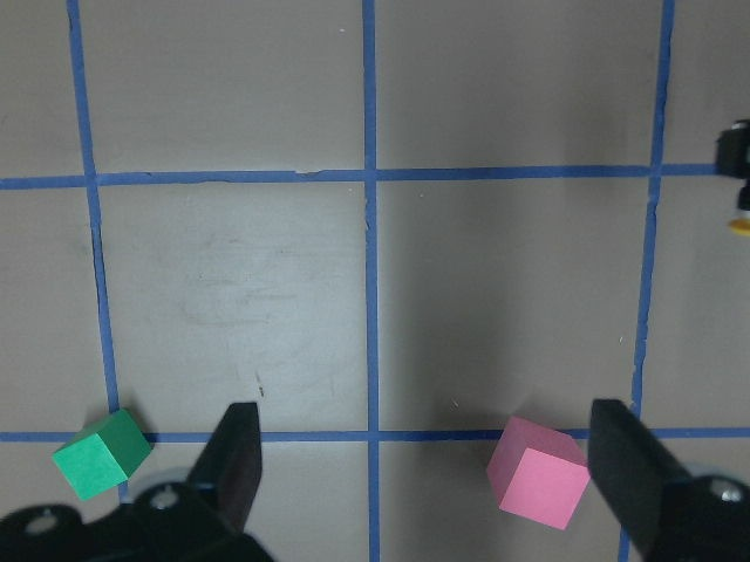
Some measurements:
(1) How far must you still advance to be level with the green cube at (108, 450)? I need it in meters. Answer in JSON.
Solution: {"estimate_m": 0.260}
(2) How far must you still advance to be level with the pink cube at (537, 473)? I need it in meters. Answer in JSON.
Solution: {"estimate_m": 0.252}
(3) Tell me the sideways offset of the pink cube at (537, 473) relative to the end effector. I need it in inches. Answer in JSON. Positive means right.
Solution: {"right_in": 4.1}
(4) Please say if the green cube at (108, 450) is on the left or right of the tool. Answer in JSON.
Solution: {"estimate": "left"}
